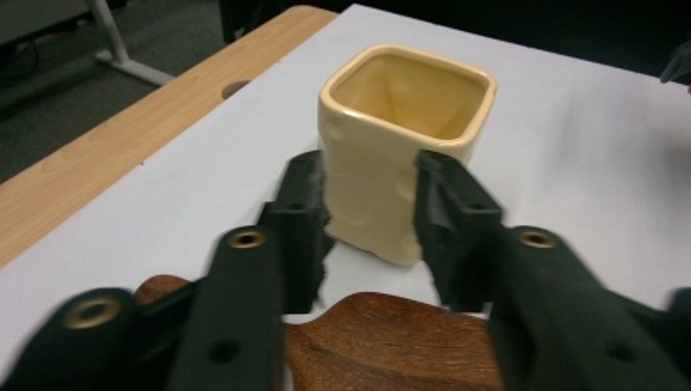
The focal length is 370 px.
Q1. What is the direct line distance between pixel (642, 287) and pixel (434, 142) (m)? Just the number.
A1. 0.202

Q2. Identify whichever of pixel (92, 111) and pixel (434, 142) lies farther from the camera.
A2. pixel (92, 111)

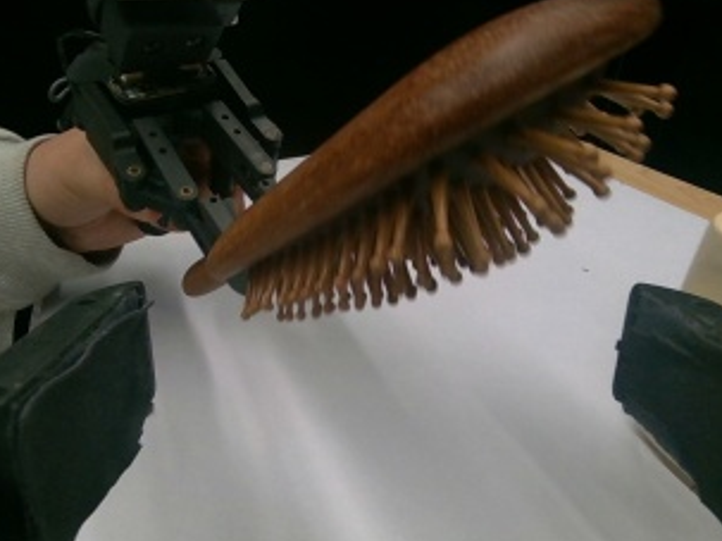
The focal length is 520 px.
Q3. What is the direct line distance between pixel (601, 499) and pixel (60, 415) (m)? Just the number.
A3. 0.223

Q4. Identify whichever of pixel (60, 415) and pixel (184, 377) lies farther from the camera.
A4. pixel (184, 377)

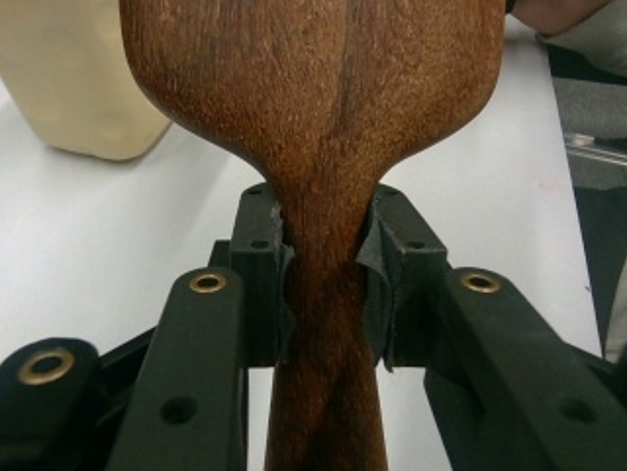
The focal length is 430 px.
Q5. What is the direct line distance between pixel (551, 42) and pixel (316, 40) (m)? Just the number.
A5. 0.360

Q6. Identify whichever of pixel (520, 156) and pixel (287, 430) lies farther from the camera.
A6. pixel (520, 156)

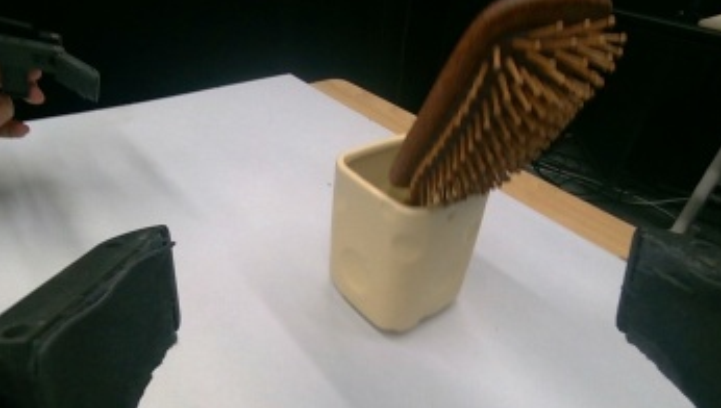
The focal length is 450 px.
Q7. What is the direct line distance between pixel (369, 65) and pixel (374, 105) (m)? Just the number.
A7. 0.994

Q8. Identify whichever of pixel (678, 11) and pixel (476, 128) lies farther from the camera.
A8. pixel (678, 11)

